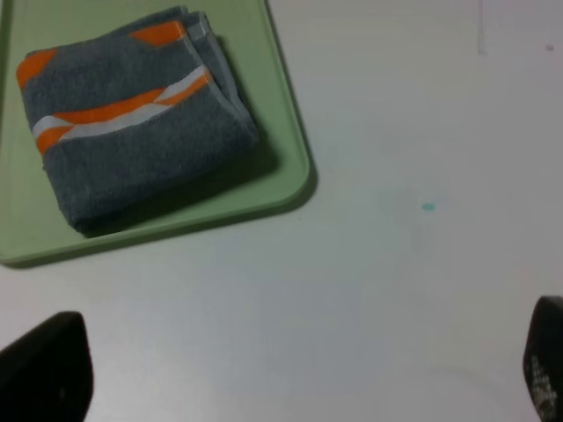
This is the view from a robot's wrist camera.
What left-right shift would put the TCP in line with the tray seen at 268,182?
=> 1.6 centimeters left
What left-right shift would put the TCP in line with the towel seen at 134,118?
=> 12.5 centimeters left
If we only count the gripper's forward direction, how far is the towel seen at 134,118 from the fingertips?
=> about 32.7 centimeters
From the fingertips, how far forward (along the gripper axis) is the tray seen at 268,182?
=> about 30.3 centimeters
